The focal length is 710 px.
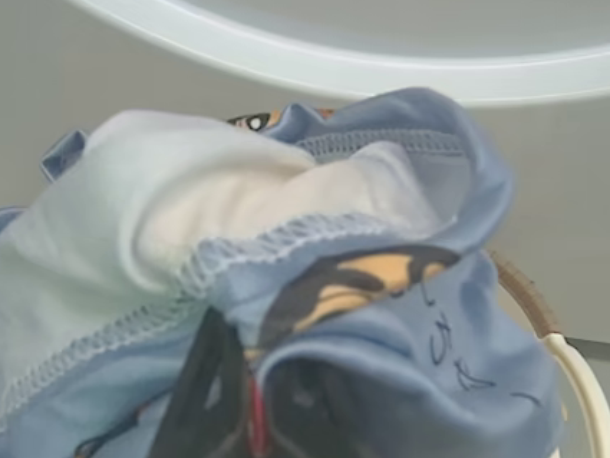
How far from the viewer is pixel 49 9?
268 millimetres

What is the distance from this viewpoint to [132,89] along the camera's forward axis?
0.304 metres

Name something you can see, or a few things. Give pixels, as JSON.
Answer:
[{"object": "clothes", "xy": [216, 259]}]

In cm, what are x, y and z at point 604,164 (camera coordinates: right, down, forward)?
(14.1, -3.0, 34.7)

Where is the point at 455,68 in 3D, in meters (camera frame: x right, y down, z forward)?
(0.064, -0.069, 0.308)

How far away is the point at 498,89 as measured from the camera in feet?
1.006

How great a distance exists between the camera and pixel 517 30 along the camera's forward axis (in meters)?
0.299

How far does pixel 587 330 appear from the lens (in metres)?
0.511

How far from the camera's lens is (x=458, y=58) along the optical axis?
30.8 cm

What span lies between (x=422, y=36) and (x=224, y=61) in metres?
0.085

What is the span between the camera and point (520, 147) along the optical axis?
1.095 feet

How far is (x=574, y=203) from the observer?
0.375 meters
